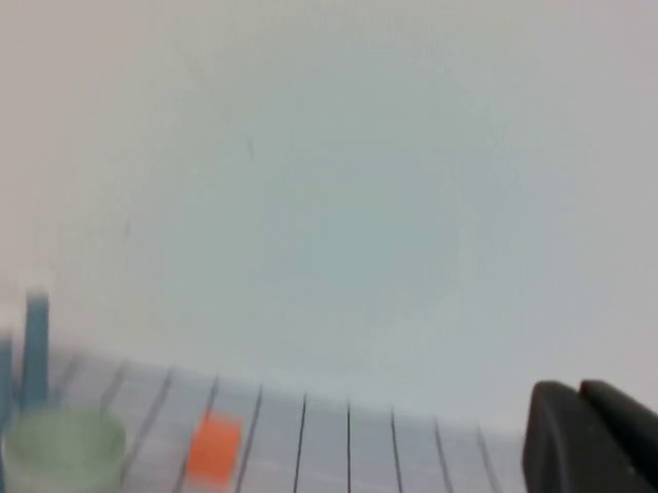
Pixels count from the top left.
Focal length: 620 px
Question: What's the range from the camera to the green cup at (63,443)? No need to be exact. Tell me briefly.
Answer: The distance between the lens and the green cup at (63,443) is 0.46 m.

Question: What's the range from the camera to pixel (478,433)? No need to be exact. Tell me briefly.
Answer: The distance between the lens and pixel (478,433) is 0.66 m.

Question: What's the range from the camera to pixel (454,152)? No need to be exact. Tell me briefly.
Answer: The distance between the lens and pixel (454,152) is 0.55 m.

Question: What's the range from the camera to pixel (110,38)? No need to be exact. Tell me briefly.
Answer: The distance between the lens and pixel (110,38) is 0.53 m.

